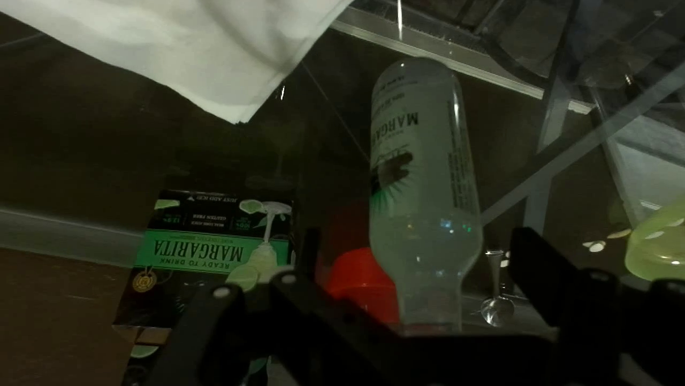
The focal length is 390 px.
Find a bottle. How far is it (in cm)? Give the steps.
Position in the image: (425, 177)
Endpoints: (371, 194), (477, 194)
Size in the image = 477 - 371 = 106 px
Real size ≈ 4.3 cm
Distance from the camera = focal length × real size / size in the image = 390 × 4.3 / 106 = 15.8 cm
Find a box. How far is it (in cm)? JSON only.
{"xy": [200, 254], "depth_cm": 28.9}
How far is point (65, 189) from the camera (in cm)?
36.7
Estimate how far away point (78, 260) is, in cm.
47.1
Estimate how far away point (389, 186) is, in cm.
16.2
